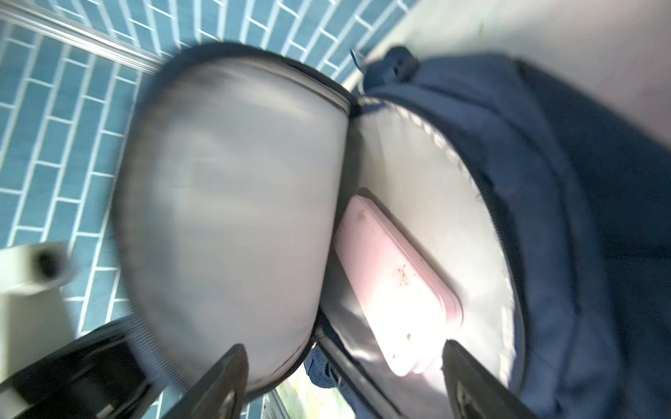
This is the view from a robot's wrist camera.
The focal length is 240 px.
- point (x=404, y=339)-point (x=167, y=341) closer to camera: point (x=167, y=341)
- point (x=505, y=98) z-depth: 15.1 cm
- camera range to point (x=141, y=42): 52.8 cm
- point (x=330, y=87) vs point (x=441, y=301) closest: point (x=441, y=301)
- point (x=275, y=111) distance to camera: 18.8 cm
